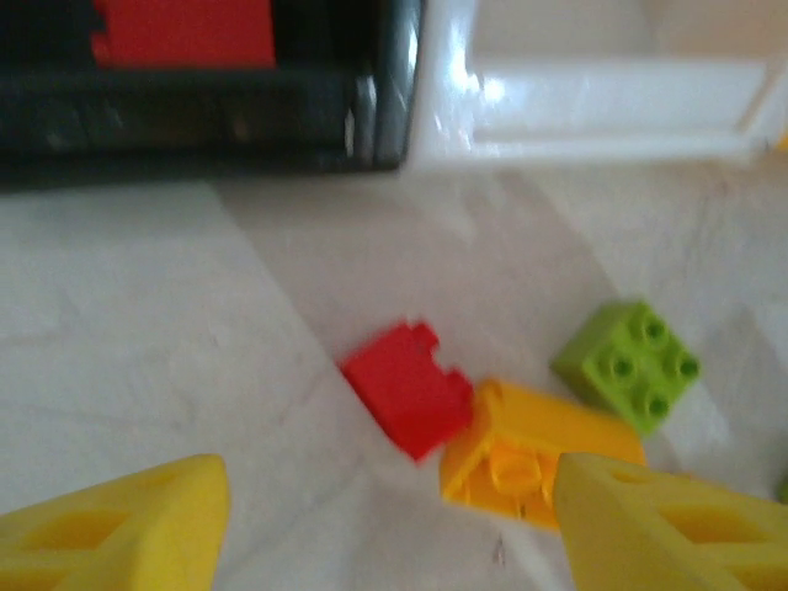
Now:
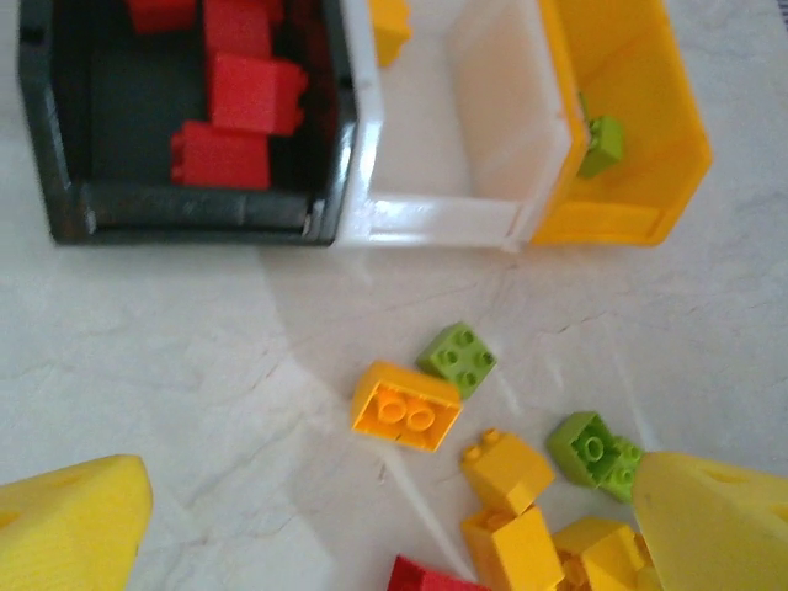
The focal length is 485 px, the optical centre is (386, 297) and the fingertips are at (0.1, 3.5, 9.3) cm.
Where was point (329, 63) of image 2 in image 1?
out of view
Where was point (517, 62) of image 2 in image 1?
out of view
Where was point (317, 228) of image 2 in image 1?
[369, 137]
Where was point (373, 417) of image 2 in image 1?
[481, 478]
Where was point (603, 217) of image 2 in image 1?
out of view
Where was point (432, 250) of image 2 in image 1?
[586, 168]
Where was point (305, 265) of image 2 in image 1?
[360, 208]
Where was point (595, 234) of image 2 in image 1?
out of view
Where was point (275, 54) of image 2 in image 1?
out of view
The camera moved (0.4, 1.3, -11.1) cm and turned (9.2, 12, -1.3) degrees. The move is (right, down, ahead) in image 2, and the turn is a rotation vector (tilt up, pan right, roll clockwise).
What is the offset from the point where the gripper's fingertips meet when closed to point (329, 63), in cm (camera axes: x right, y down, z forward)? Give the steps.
In image 1: out of view, so can't triangulate
Depth ≈ 21.2 cm
Right of the camera = (x − centre x) × depth / focal length = (329 − 386) × 21.2 / 485 = -2.5 cm
Down from the camera = (y − centre y) × depth / focal length = (63 − 297) × 21.2 / 485 = -10.2 cm
From the fingertips = (right, down, depth) − fingertips = (-2.5, -10.2, 21.2) − (0.1, 3.5, 9.3) = (-2.6, -13.7, 11.9) cm
Between the fingers? no
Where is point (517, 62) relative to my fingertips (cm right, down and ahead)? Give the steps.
In image 1: out of view, so can't triangulate
Depth ≈ 27.7 cm
Right of the camera ≈ 7.5 cm
Down from the camera ≈ -13.6 cm
From the fingertips = (right, down, depth) − fingertips = (7.5, -13.6, 27.7) − (0.1, 3.5, 9.3) = (7.4, -17.1, 18.4) cm
Between the fingers? no
